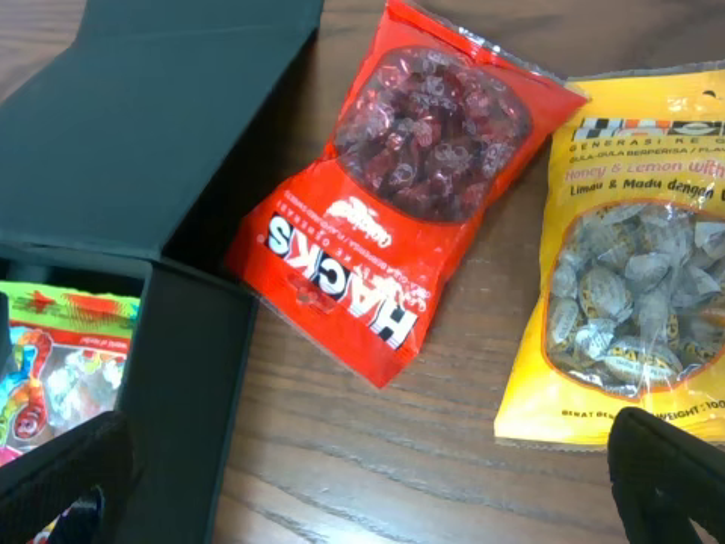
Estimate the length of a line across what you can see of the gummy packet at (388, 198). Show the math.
Physical size ≈ 16.2 cm
Opposite edges: (302, 329), (491, 44)
Size in pixels = √((491 - 302)² + (329 - 44)²) = 342 px
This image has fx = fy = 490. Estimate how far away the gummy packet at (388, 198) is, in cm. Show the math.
Distance = focal length · physical size / size in pixels = 490 · 16.2 / 342 = 23.2 cm
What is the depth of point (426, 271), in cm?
21.4
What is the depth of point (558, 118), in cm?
21.9
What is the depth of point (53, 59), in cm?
34.8
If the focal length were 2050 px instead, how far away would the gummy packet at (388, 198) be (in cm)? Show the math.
Distance = focal length · physical size / size in pixels = 2050 · 16.2 / 342 = 97.1 cm
